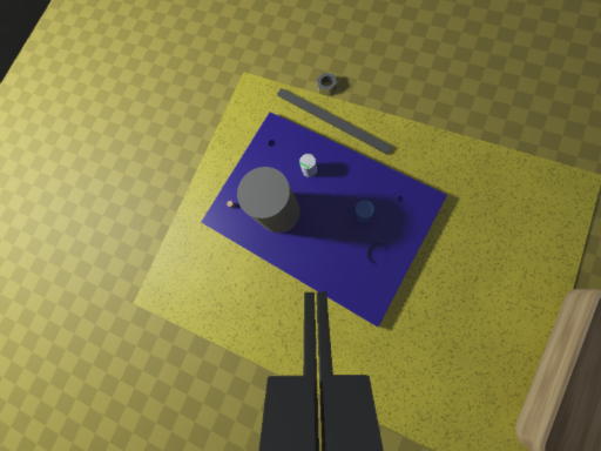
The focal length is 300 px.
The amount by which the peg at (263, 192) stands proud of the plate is 65 millimetres.
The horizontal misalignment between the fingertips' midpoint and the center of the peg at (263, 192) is 91 millimetres.
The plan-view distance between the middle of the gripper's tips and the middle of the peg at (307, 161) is 122 millimetres.
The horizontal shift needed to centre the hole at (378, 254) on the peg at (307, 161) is 105 millimetres.
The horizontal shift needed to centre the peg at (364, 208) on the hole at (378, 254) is 40 millimetres.
